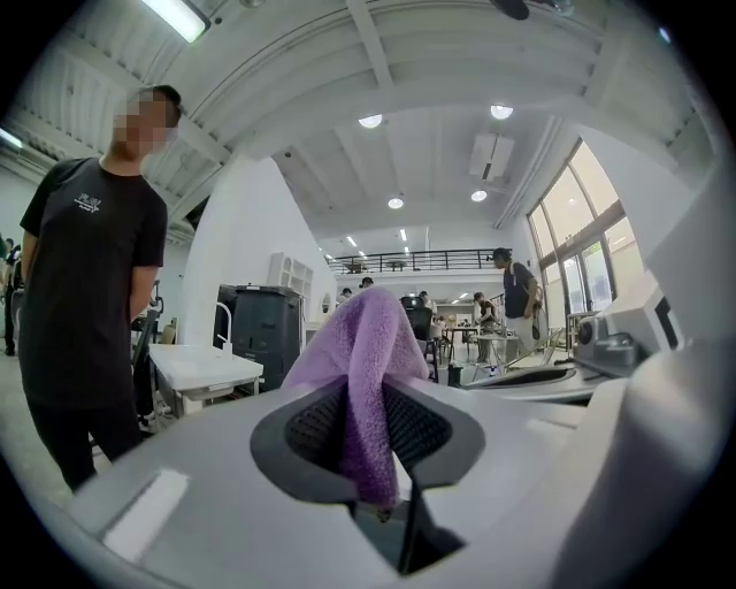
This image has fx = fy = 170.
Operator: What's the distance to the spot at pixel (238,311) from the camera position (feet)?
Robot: Seen from the camera, the spot at pixel (238,311) lies at a depth of 4.4 feet.
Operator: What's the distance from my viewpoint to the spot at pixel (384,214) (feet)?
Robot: Relative to the camera, the spot at pixel (384,214) sits at a depth of 21.9 feet.
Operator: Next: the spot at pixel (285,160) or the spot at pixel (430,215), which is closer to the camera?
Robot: Of the spot at pixel (285,160) and the spot at pixel (430,215), the lower depth value goes to the spot at pixel (285,160).
